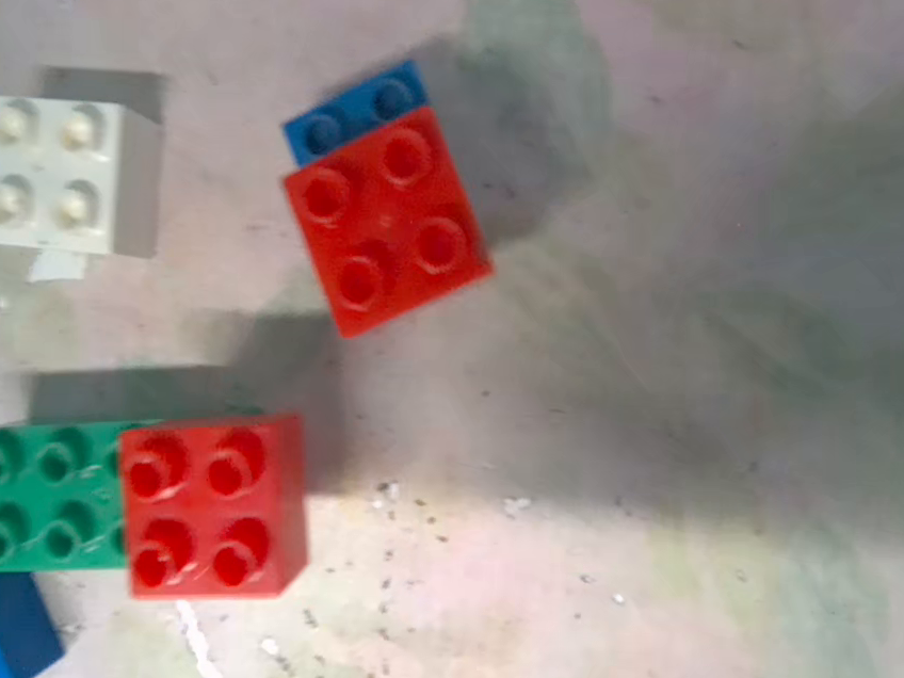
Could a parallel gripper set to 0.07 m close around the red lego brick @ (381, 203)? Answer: yes
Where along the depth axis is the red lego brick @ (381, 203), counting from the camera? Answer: Roughly 0.135 m from the viewpoint.
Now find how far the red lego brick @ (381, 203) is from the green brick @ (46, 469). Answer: About 0.097 m, straight-line.
